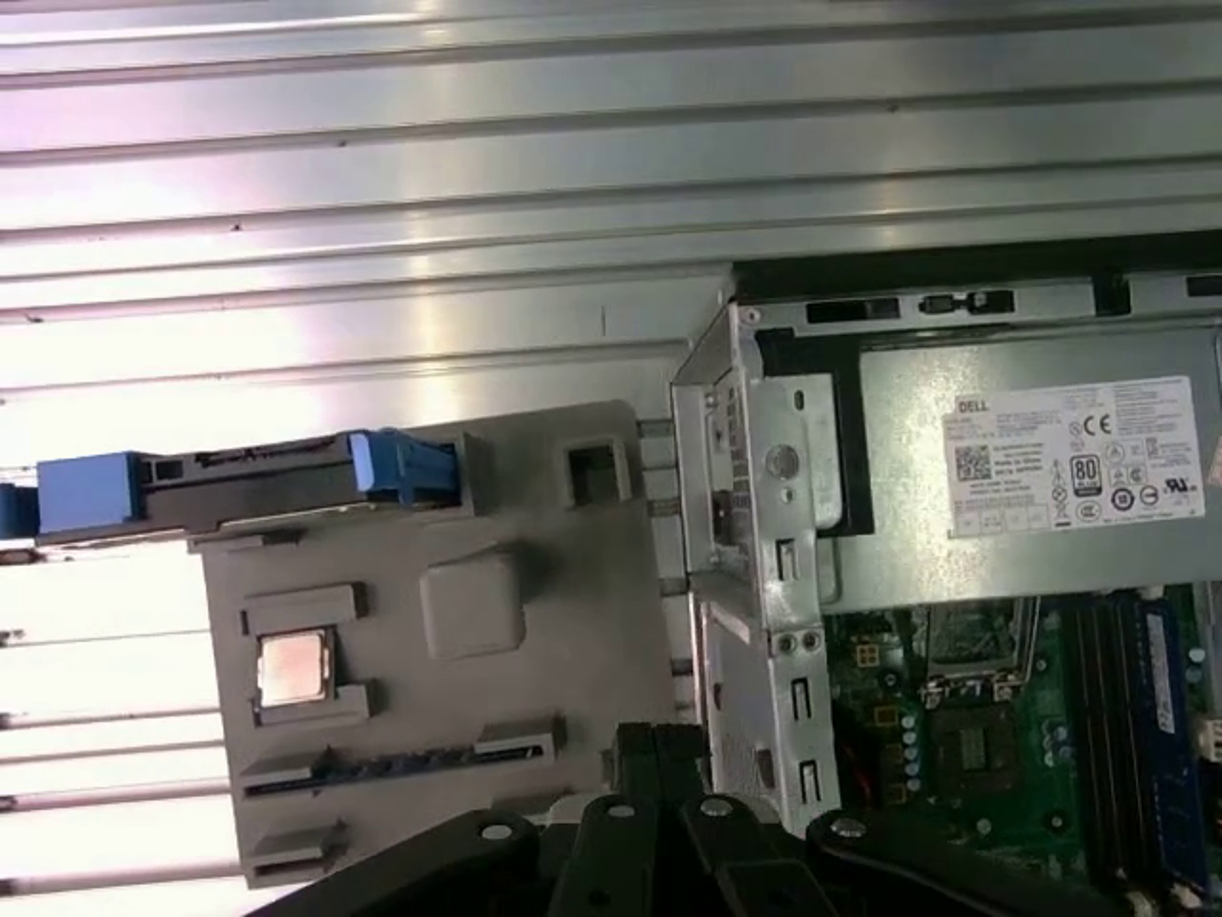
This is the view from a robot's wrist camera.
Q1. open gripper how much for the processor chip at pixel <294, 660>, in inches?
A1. 1.3

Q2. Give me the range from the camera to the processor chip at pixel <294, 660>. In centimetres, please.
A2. 35.6

